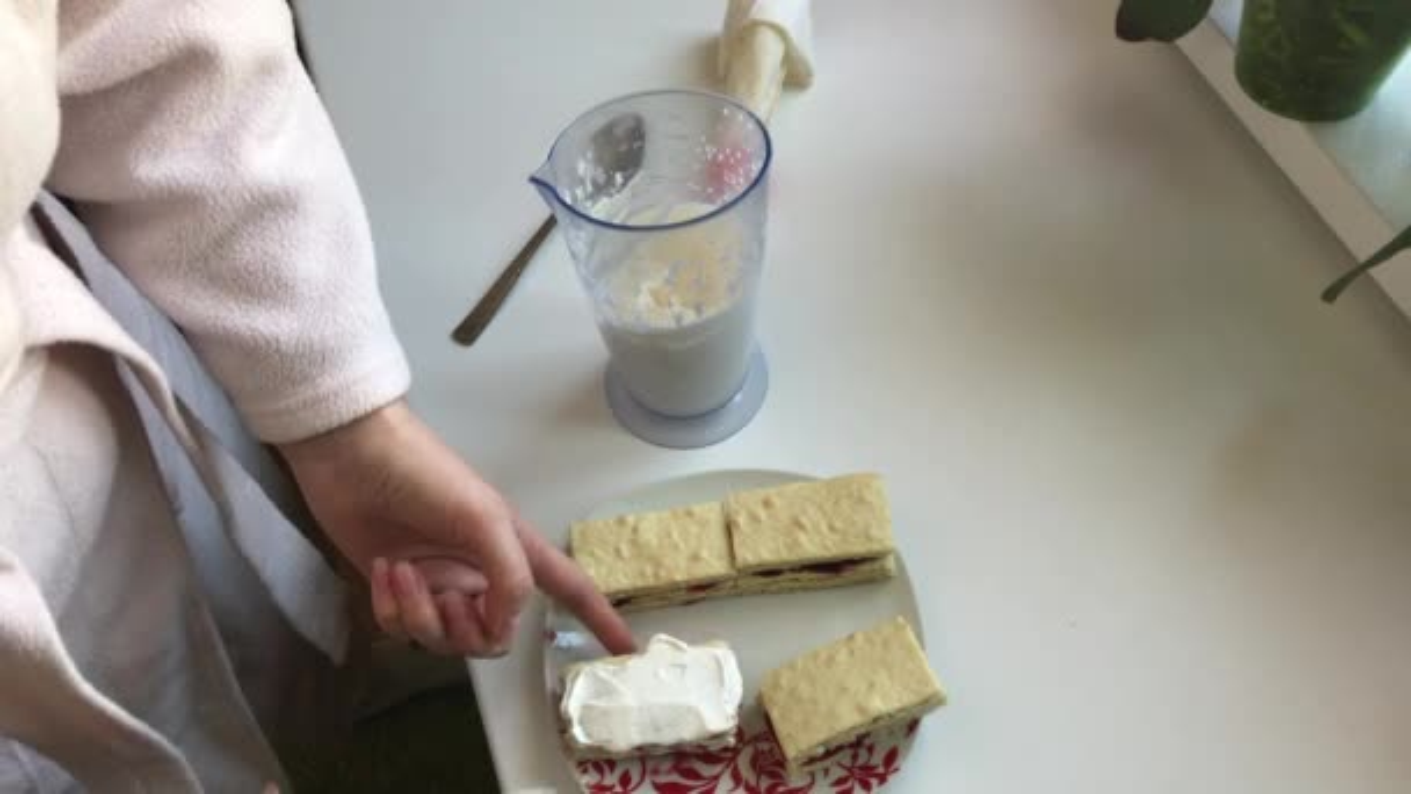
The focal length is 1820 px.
### If I drew a straight line from the cake slice seen at (848, 693) to the white cream spread on cake seen at (655, 697), how long would it be?
1) 9.4cm
2) 0.9cm
3) 2.0cm
4) 4.3cm
1) 9.4cm

### Check: the cake slice seen at (848, 693) nearer than 40cm to camera?
1) Yes
2) No
2) No

### Work out how far the white cream spread on cake is from the camera's viewpoint.
1) 125.5cm
2) 89.1cm
2) 89.1cm

### What's the depth of the metal spoon in this frame?
1) 103.5cm
2) 156.4cm
3) 236.5cm
4) 357.6cm
1) 103.5cm

### Which one is more in the foreground, pixel (91, 467) or pixel (625, 35)?
1) pixel (91, 467)
2) pixel (625, 35)
1) pixel (91, 467)

### I'd like the distance from the camera to pixel (562, 579).
1) 50.7cm
2) 91.9cm
2) 91.9cm

### Quick one: depth of pixel (233, 200)?
1) 184.3cm
2) 86.5cm
3) 392.4cm
4) 835.5cm
2) 86.5cm

